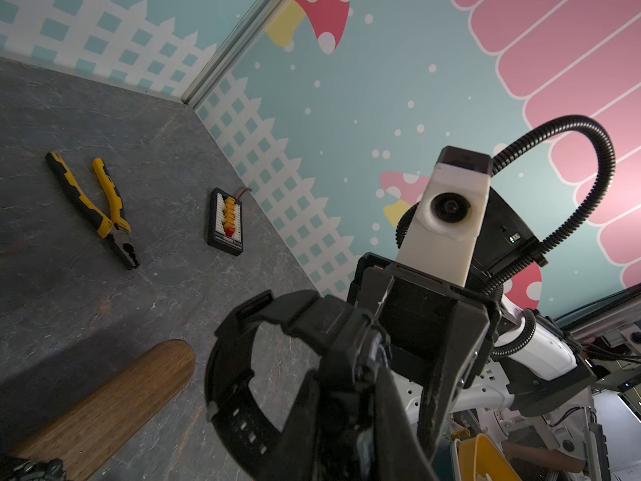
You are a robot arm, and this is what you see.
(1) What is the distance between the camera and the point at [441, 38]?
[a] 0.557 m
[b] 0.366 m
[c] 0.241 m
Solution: a
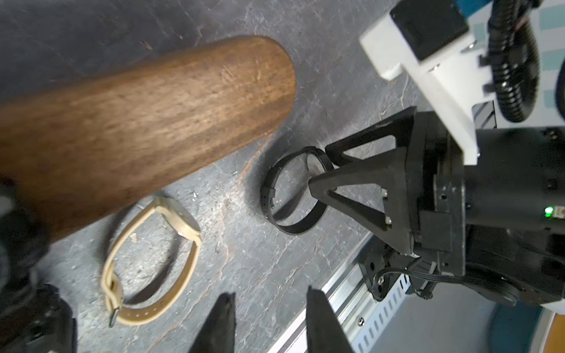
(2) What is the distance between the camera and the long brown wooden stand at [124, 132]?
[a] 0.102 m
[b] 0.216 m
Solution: a
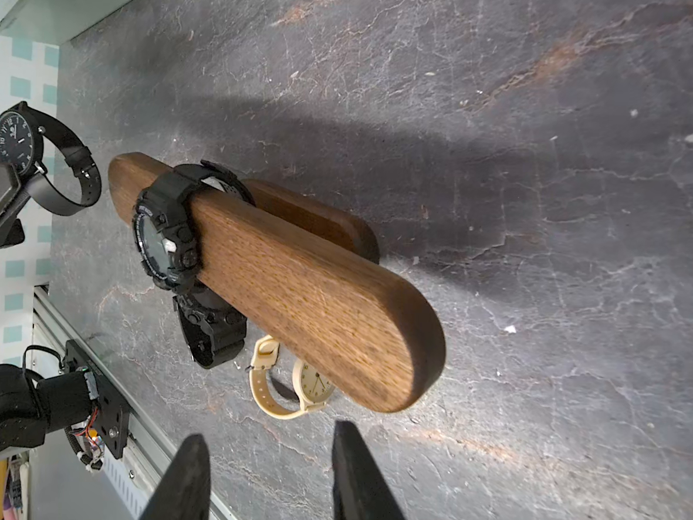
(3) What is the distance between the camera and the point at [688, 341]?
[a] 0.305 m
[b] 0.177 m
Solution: b
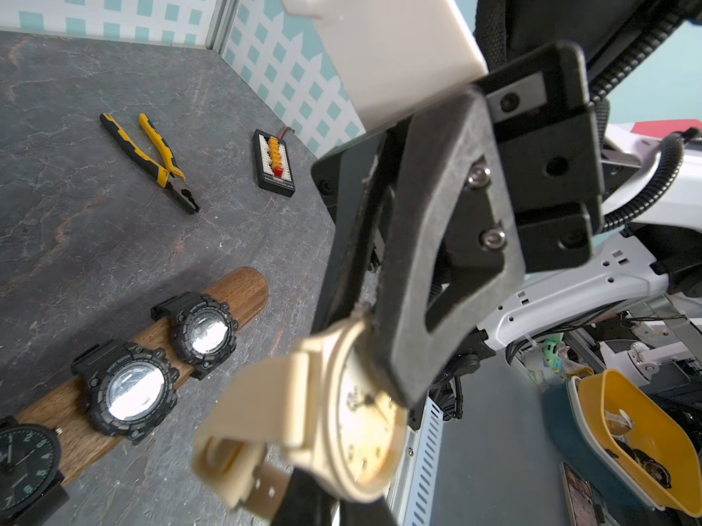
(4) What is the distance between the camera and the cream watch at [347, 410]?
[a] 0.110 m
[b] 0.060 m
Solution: b
